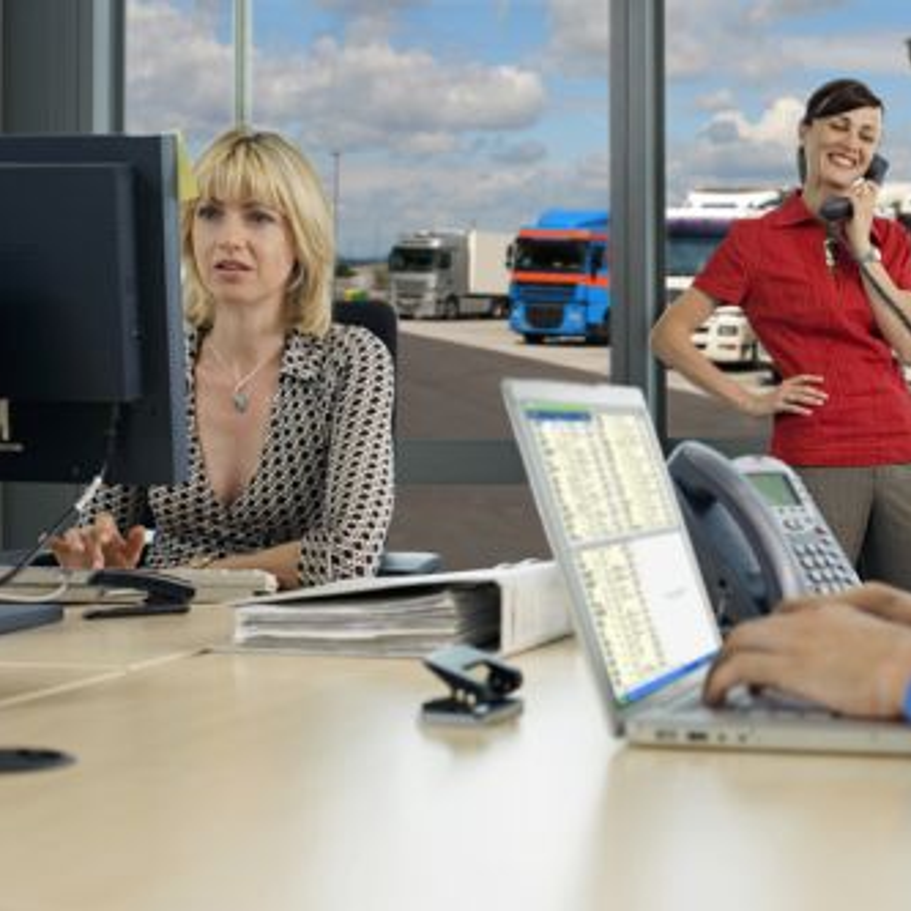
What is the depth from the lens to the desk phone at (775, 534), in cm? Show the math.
Opposite edges: (691, 440), (750, 618)
True span across the line of sight ~ 18.0 cm
Span in pixels = sqrt((750 - 691)**2 + (618 - 440)**2) = 188 px
Focal length ~ 1730 px
Depth = focal length * true span / span in pixels = 1730 * 18.0 / 188 = 165.6 cm
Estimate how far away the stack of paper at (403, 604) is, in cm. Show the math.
Opposite edges: (231, 639), (570, 601)
True span across the line of sight ~ 34.9 cm
Span in pixels = sqrt((570 - 231)**2 + (639 - 601)**2) = 341 px
Depth = focal length * true span / span in pixels = 1730 * 34.9 / 341 = 177.1 cm
